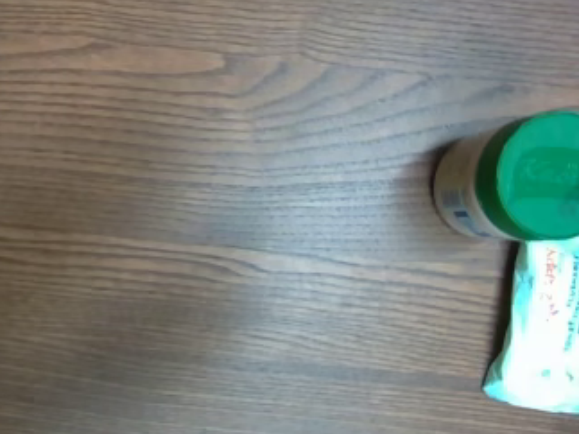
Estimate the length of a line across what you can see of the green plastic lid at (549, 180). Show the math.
True size ≈ 6.3 cm
Edges: (549, 113), (549, 239)
Size in pixels = 239 - 113 = 126 px
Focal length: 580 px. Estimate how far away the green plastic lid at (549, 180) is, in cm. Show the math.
Distance = focal length × true size / size in pixels = 580 × 6.3 / 126 = 29.0 cm
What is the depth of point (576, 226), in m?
0.295
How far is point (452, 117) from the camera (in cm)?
37.3
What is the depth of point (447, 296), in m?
0.382
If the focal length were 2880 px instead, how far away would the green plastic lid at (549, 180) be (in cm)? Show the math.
Distance = focal length × true size / size in pixels = 2880 × 6.3 / 126 = 144.0 cm
